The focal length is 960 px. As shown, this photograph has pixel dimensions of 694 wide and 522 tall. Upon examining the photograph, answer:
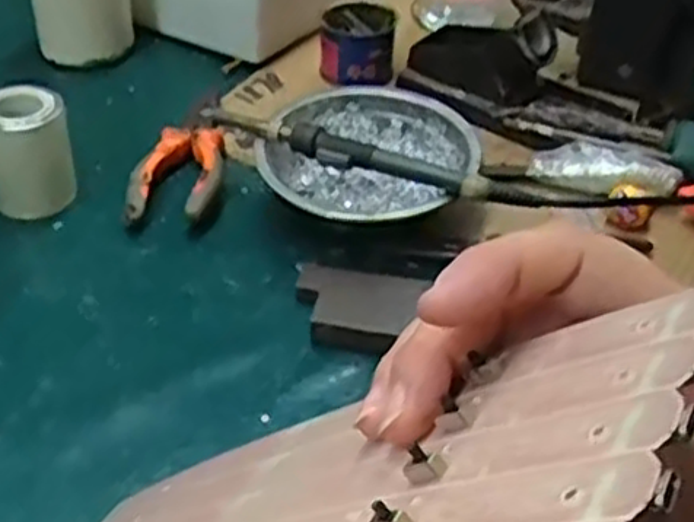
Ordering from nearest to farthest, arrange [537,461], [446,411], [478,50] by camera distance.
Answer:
[537,461] < [446,411] < [478,50]

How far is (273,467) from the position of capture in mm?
290

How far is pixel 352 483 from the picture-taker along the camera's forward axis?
0.791ft

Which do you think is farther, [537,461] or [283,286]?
[283,286]

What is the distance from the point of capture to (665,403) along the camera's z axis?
0.598ft

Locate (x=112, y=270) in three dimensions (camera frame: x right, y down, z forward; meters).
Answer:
(-0.130, 0.005, 0.529)

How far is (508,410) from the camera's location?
0.718 feet

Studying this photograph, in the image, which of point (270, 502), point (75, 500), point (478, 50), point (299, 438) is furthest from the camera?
point (478, 50)

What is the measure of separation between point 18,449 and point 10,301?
0.343 ft

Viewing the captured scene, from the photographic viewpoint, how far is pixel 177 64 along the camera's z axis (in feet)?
2.269

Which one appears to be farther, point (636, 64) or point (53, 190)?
point (636, 64)

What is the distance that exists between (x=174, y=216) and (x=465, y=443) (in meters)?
0.376

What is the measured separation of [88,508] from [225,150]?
10.63 inches

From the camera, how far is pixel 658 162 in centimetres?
57.5

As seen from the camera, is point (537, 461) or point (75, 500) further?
point (75, 500)

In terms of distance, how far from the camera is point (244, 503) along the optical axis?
281mm

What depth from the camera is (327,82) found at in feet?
2.234

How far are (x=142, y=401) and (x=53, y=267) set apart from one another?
0.120m

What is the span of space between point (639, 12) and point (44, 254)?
391 millimetres

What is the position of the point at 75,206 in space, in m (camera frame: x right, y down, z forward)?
(-0.163, -0.033, 0.571)

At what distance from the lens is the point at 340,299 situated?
49.5cm

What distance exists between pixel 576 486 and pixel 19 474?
0.308 metres

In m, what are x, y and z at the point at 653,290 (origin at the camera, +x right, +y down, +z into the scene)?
(0.076, 0.007, 0.239)
